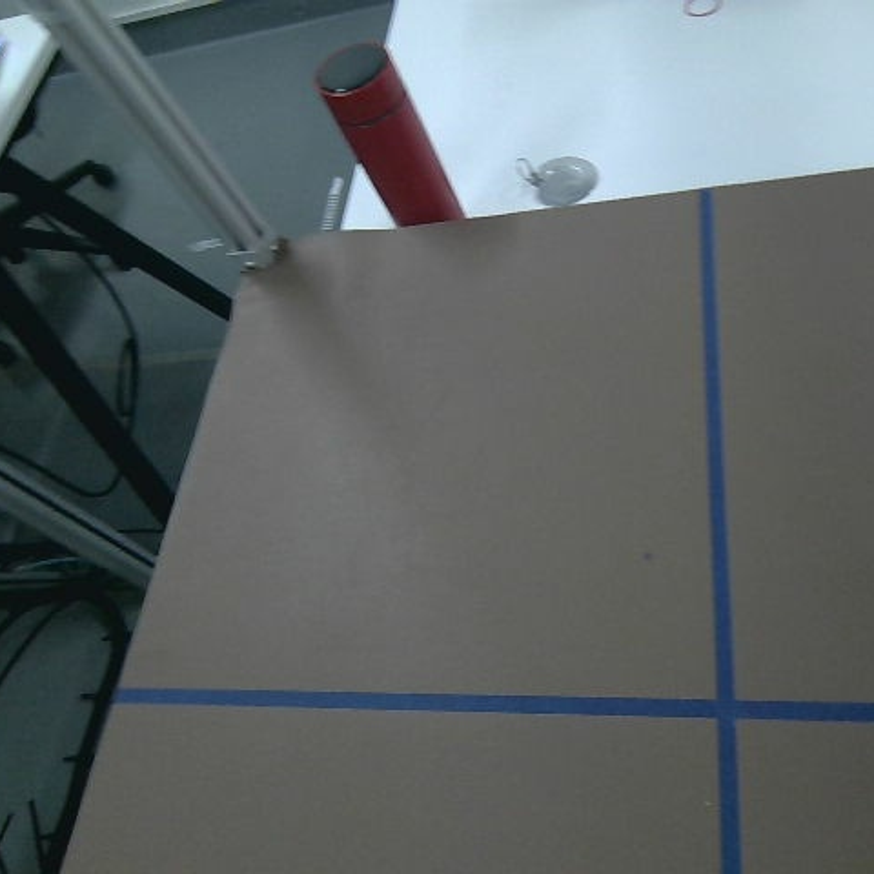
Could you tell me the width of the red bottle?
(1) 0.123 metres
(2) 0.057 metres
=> (2)
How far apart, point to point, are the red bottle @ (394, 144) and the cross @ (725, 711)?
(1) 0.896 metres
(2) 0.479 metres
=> (2)
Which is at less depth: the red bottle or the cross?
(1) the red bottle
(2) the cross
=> (2)
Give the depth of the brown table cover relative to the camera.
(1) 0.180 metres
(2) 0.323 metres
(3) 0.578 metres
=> (3)
